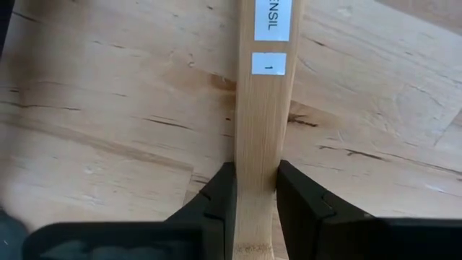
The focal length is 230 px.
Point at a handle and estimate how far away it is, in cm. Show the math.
Position in the image: (260, 144)
Edge pixels: (235, 128), (285, 130)
Size in pixels = √((285 − 235)² + (130 − 128)²) = 50 px
Physical size ≈ 2.2 cm
Distance from the camera = focal length × physical size / size in pixels = 230 × 2.2 / 50 = 10.1 cm
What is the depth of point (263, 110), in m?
0.098
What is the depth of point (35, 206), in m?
0.124
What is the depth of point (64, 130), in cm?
10.7
